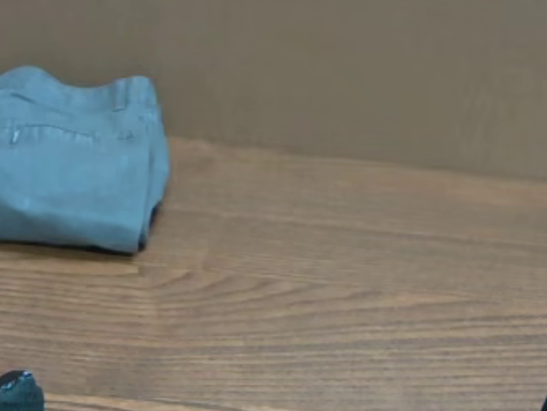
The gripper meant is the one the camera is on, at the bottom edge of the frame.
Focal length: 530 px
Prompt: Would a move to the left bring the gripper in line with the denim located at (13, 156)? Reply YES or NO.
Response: YES

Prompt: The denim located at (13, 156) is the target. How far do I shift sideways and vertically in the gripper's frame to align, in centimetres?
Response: 22.9 centimetres left and 7.2 centimetres down

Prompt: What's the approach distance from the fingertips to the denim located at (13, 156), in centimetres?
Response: 33.1 centimetres

